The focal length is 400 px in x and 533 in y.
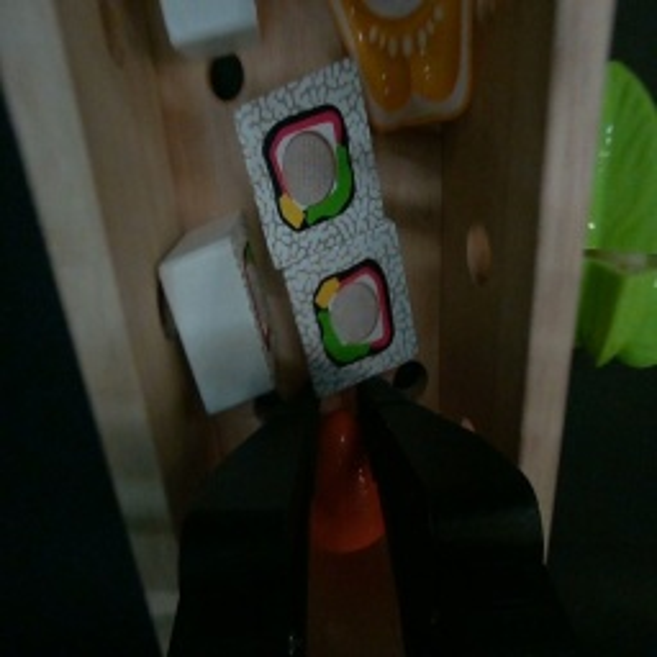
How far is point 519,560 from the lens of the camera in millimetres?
71

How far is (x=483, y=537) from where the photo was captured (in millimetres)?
71

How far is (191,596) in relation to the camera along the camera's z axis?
69mm

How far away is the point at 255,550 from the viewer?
0.228 feet

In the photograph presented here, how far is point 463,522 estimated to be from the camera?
71mm

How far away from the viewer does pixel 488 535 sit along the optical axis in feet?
0.23

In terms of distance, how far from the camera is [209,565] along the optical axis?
0.227ft

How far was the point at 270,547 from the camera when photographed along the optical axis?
0.07m

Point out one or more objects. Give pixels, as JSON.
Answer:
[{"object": "white cup", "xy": [211, 309]}, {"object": "carrot", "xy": [342, 483]}]
